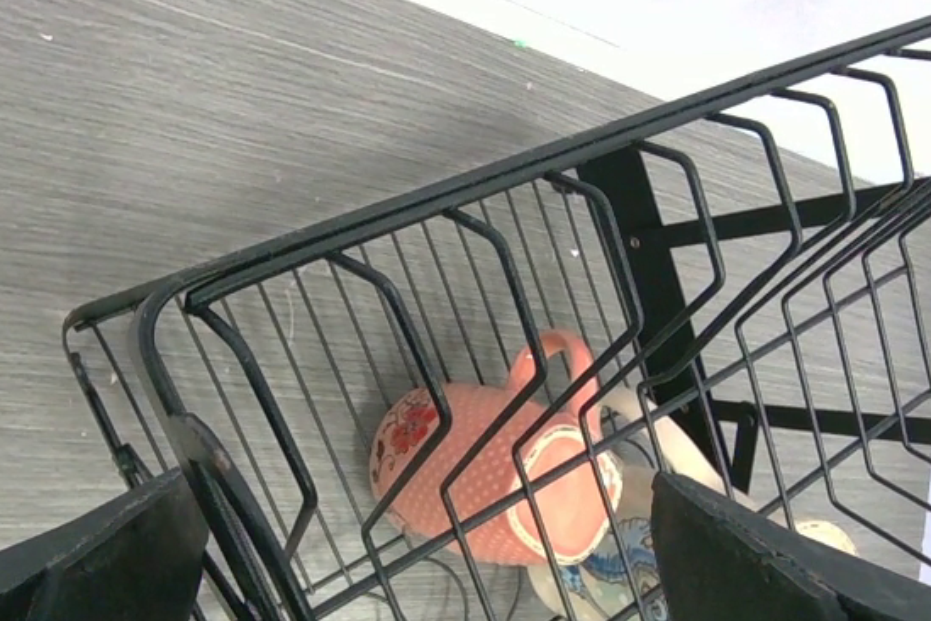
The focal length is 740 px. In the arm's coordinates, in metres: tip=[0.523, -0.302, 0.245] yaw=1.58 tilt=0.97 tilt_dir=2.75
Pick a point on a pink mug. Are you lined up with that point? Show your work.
Pink mug: at (506, 542)
Where the gripper would land if lowered straight down: (204, 435)
Offset right in the image: about 0.102 m
Offset up in the image: about -0.043 m
Image right, in the arm's axes = (cos(yaw), sin(yaw)) = (cos(1.58), sin(1.58)) = (-0.009, 1.000)
Image up, in the arm's axes = (-sin(yaw), cos(yaw)) = (-1.000, -0.009)
Move = offset right * image right + offset up * image up = 0.102 * (-0.009, 1.000) + (-0.043) * (-1.000, -0.009) = (0.042, 0.102) m
Goal = tip + move = (0.523, -0.302) + (0.042, 0.102) = (0.565, -0.200) m
Distance to move = sqrt(0.042^2 + 0.102^2) = 0.110 m
Lined up (within 0.02 m)? 0.110 >= 0.02, so no
